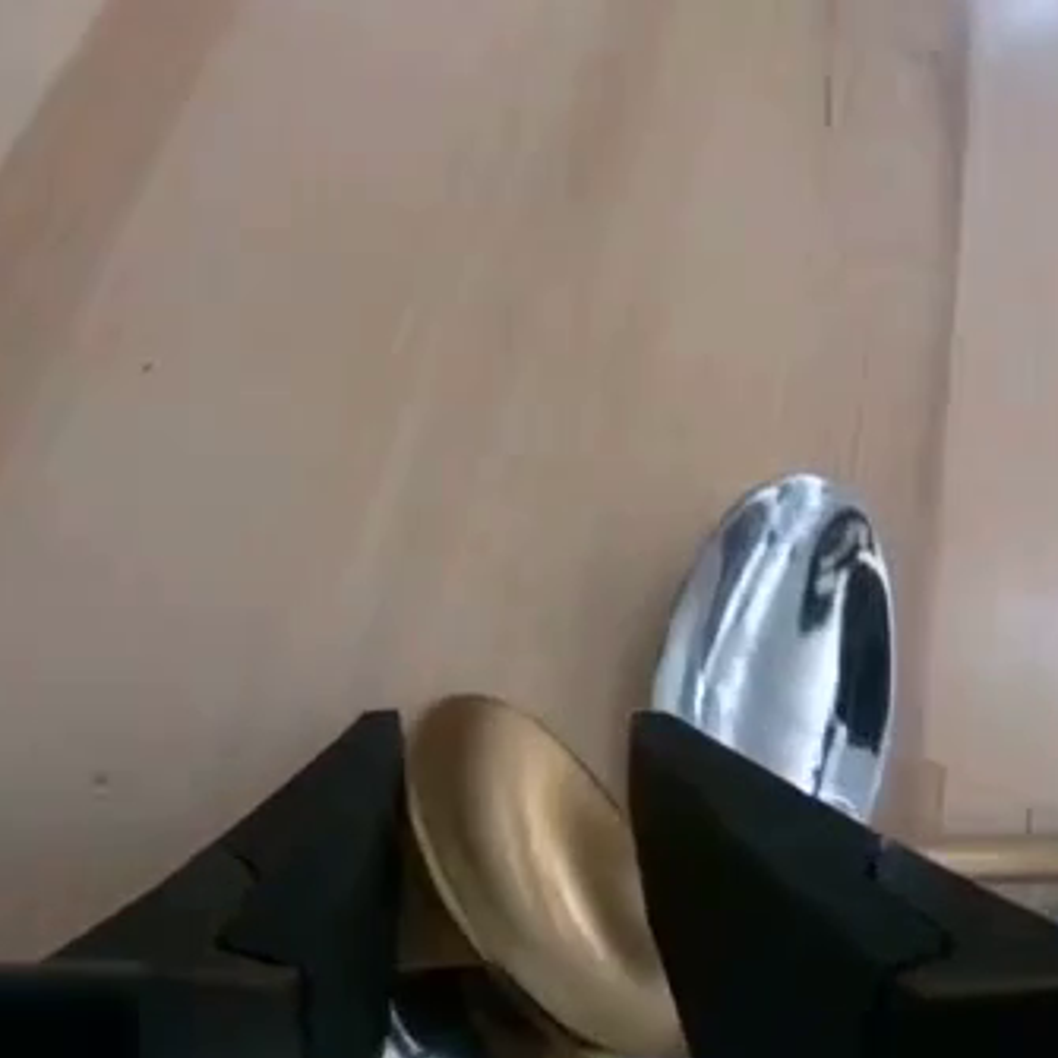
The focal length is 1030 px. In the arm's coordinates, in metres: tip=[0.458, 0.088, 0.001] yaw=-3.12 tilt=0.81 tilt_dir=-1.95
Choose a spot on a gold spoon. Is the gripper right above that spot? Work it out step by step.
Gold spoon: at (519, 854)
Spot straight below the gripper: (534, 747)
Error right in the image ≈ -0.008 m
Error up in the image ≈ -0.013 m
Image right, in the arm's axes = (cos(yaw), sin(yaw)) = (cos(-3.12), sin(-3.12)) = (-1.000, -0.022)
Image up, in the arm's axes = (-sin(yaw), cos(yaw)) = (0.022, -1.000)
Move = error right × image right + error up × image up = -0.008 × (-1.000, -0.022) + (-0.013) × (0.022, -1.000) = (0.008, 0.013) m
New position = tip + move = (0.458, 0.088) + (0.008, 0.013) = (0.466, 0.101) m
Distance to move = √(0.008² + 0.013²) = 0.015 m
Lined up (within 0.02 m)? 0.015 < 0.02, so yes
